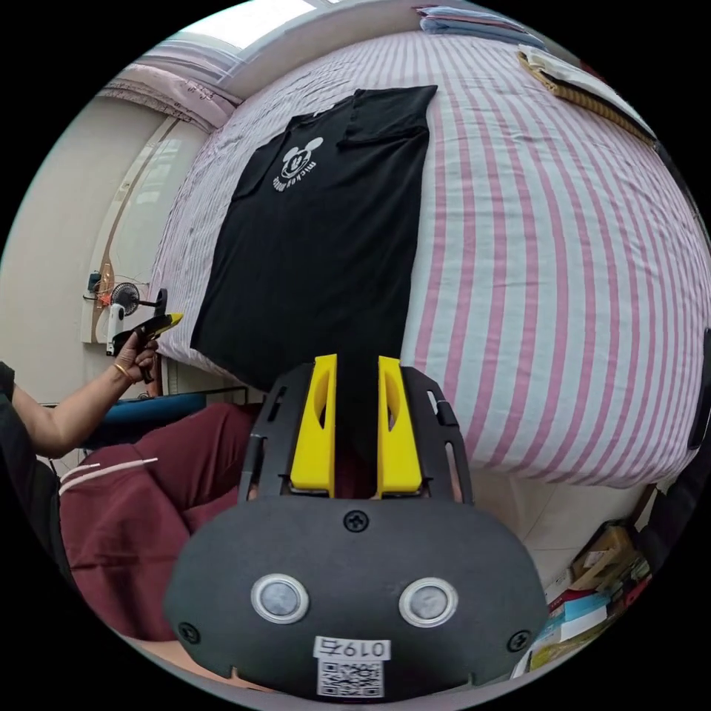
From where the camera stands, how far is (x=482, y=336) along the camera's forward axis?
222 millimetres

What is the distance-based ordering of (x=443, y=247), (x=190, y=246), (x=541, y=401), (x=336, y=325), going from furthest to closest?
(x=190, y=246) → (x=336, y=325) → (x=443, y=247) → (x=541, y=401)

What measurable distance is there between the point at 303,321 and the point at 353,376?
13.7 centimetres

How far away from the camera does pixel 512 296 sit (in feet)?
0.67

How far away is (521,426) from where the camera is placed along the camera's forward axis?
0.19 m

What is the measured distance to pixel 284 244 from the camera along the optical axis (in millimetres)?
387

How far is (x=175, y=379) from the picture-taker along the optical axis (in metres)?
1.19

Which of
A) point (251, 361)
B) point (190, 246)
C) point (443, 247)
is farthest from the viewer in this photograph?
point (190, 246)

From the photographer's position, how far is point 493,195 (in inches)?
7.95

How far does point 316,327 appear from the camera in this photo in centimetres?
33.5

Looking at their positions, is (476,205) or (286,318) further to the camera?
(286,318)

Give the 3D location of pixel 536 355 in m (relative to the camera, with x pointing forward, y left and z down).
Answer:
(0.188, -0.208, -0.007)

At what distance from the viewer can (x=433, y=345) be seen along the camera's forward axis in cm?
25.1

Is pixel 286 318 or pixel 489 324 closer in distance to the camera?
pixel 489 324

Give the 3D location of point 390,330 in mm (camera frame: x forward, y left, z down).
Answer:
(277, -44, -41)

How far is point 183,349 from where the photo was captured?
0.71 meters

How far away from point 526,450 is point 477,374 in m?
0.12

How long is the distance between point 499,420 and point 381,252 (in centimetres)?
27.8

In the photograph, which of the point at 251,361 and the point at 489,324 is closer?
the point at 489,324

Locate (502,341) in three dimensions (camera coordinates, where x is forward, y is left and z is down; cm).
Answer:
(20.9, -17.1, -2.3)

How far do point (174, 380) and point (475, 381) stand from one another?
180.2 centimetres

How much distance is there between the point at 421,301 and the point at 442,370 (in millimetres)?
95
